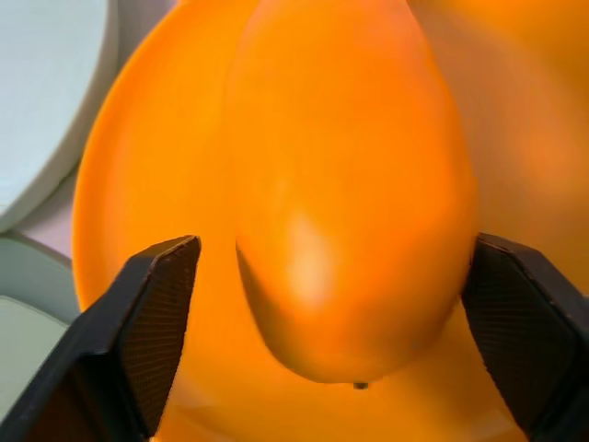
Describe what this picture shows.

A smooth, shiny orange fruit-like object sits over an orange plate or dish between two black gripper fingers, with pale rounded items partly visible at the left.

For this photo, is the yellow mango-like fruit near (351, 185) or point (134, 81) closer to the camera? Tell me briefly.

Going with the yellow mango-like fruit near (351, 185).

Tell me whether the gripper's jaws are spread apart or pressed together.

The gripper's jaws are spread apart.

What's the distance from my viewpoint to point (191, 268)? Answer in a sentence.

That's 9.1 cm.

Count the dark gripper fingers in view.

There are two dark gripper fingers in view.

